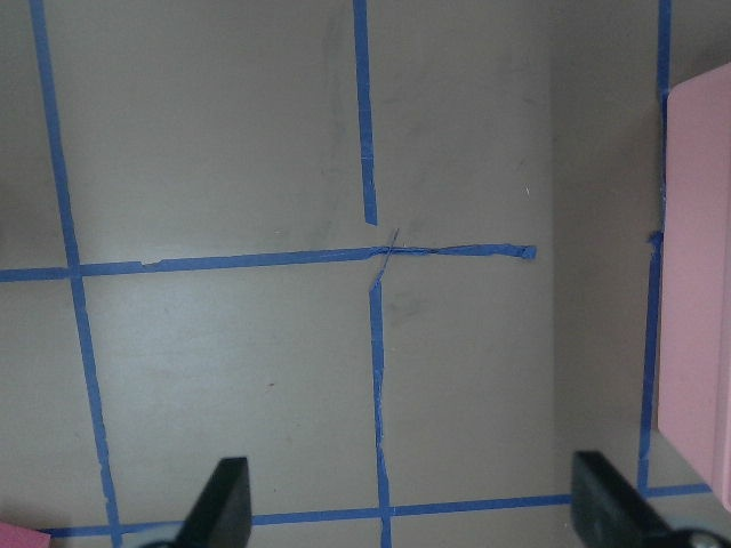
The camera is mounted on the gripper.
distance camera to the spot at 438,400: 0.462 m
straight-line distance the spot at 391,295 to the spot at 348,417: 0.115 m
true distance the spot at 438,400 to the spot at 320,340: 0.115 m
depth at the spot at 417,150: 0.420 m
the spot at 320,340 distance to camera: 0.449 m
the spot at 391,295 observed depth: 0.443 m
depth reading for the spot at 602,241: 0.439 m
